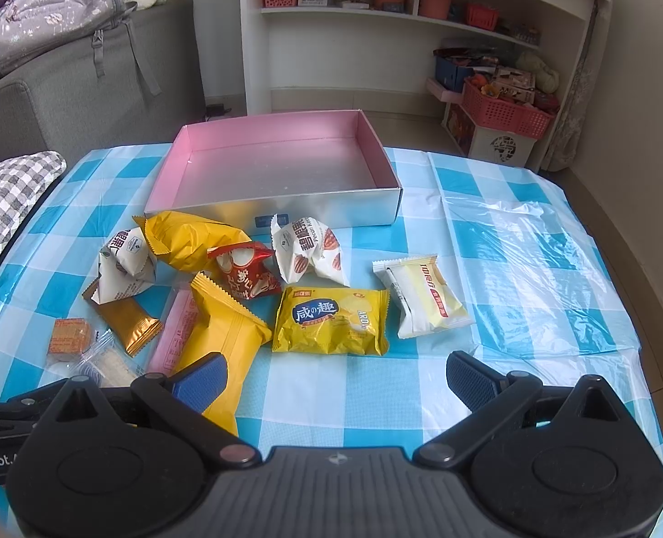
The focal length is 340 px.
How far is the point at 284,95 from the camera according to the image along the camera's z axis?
3.947ft

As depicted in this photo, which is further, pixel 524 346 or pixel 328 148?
pixel 328 148

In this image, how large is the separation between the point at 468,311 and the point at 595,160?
97.3 cm

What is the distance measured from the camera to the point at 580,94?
73.1 centimetres

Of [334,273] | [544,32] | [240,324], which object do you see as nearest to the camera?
[240,324]

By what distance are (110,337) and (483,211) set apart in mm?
413

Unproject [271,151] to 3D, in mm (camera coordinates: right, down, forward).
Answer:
(-81, -159, 433)

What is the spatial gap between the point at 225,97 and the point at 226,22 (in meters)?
0.313

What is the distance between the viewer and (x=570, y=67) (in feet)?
2.308

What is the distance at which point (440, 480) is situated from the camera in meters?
0.047

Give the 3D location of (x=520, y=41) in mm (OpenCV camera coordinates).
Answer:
(644, -790, 830)

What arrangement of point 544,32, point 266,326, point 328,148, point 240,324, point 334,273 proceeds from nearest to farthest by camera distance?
1. point 240,324
2. point 266,326
3. point 334,273
4. point 328,148
5. point 544,32

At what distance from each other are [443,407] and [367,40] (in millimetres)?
1258

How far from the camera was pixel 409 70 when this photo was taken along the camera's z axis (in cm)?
114.0

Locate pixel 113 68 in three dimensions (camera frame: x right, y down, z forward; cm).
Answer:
(-46.9, -43.2, 51.7)

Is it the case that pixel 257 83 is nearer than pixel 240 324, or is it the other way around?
pixel 240 324

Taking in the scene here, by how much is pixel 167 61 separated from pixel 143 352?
2.944 feet

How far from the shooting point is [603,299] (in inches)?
11.35

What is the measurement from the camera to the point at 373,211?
0.327 metres

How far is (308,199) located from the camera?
30.4cm

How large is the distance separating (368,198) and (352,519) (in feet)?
0.962

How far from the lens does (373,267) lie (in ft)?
1.000

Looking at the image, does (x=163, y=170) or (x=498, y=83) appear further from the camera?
(x=498, y=83)
